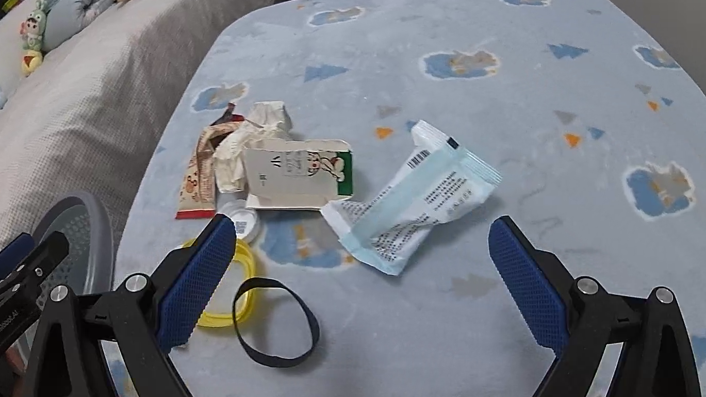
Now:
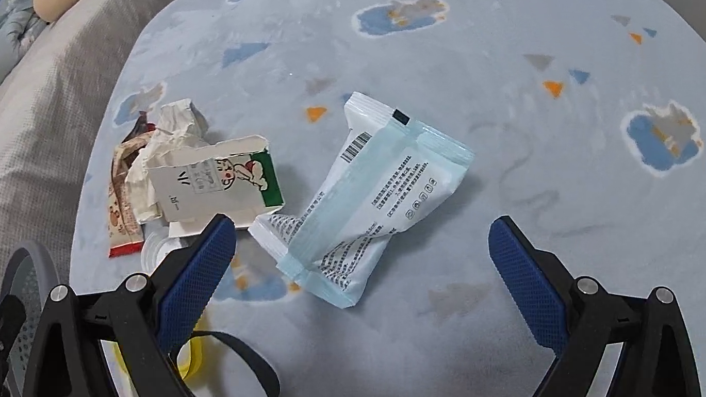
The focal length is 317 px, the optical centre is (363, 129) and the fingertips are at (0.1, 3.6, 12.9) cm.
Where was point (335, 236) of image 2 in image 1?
[392, 221]
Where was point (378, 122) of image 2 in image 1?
[435, 144]
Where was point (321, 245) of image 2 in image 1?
[379, 227]
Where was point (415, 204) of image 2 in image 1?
[454, 205]
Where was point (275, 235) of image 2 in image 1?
[342, 217]
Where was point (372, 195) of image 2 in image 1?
[425, 194]
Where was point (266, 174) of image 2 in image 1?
[345, 169]
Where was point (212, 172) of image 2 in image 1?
[302, 160]
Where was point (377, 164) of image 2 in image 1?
[431, 173]
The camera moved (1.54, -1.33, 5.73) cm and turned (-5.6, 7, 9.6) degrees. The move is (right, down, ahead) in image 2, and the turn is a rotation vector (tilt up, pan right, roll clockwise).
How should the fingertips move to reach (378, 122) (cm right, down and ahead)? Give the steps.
In image 1: (435, 144)
Lens distortion: small
Without the rotation = (435, 144) rotated by (5.6, -7, -9.6) degrees = (394, 104)
Parallax in y = 104 - 122 = -18 px
Pixels from centre = 104 - 129 = -25 px
Depth = (focal length · move down - pixels from centre · move ahead) / parallax = (317 · (-1.33) - (-25) · 5.73) / (-18) = (-421.61 - (-143.25)) / (-18) = -278.36 / (-18) = 15.5 cm
Right of the camera = (x - centre x) · depth / focal length = (378 - 363) · 15.5 / 317 = 0.7 cm
Down from the camera = (y - centre y) · depth / focal length = (122 - 129) · 15.5 / 317 = -0.3 cm
From the fingertips = (right, down, depth) - fingertips = (0.7, -0.3, 15.5) - (0.1, 3.6, 12.9) = (0.6, -3.9, 2.6) cm
Would closing now pinch that exact spot? no
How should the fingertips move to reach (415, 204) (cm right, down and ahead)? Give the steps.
In image 1: (454, 205)
Lens distortion: small
Without the rotation = (454, 205) rotated by (5.6, -7, -9.6) degrees = (421, 159)
Parallax in y = 159 - 204 = -45 px
Pixels from centre = 159 - 129 = 30 px
Depth = (focal length · move down - pixels from centre · move ahead) / parallax = (317 · (-1.33) - 30 · 5.73) / (-45) = (-421.61 - 171.9) / (-45) = -593.51 / (-45) = 13.2 cm
Right of the camera = (x - centre x) · depth / focal length = (415 - 363) · 13.2 / 317 = 2.2 cm
Down from the camera = (y - centre y) · depth / focal length = (204 - 129) · 13.2 / 317 = 3.1 cm
From the fingertips = (right, down, depth) - fingertips = (2.2, 3.1, 13.2) - (0.1, 3.6, 12.9) = (2.1, -0.5, 0.3) cm
Would closing now pinch that exact spot? maybe
